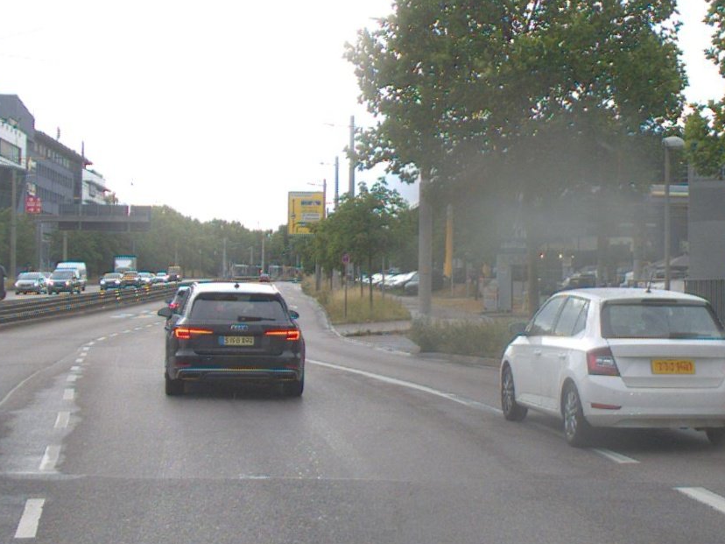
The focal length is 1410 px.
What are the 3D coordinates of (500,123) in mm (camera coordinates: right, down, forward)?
(3307, -3405, 33682)

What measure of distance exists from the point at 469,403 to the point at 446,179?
51.2ft

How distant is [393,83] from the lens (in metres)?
31.6

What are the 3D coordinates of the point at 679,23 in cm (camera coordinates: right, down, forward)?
(660, -494, 2914)

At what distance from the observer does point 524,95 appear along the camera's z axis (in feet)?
92.5

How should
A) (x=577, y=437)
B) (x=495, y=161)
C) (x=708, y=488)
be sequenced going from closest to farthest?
(x=708, y=488) → (x=577, y=437) → (x=495, y=161)

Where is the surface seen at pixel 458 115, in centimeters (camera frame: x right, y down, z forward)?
(212, -329, 3103)

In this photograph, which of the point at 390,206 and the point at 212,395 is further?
the point at 390,206

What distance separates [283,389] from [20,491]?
275 inches

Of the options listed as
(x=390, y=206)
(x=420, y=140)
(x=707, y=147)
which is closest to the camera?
(x=707, y=147)

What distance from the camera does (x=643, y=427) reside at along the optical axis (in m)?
12.4

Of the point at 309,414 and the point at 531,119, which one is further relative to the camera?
the point at 531,119

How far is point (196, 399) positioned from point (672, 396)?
275 inches

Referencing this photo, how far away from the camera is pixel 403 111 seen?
30716mm

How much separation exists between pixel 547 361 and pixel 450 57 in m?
15.1

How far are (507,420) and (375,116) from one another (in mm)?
16603

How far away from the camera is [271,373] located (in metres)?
17.2

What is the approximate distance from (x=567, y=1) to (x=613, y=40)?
260cm

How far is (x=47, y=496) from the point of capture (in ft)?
33.3

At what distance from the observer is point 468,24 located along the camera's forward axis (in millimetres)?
30418

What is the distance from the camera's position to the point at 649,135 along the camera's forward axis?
31.7 metres

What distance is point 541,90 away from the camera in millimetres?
28496

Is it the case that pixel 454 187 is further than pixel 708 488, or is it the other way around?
pixel 454 187
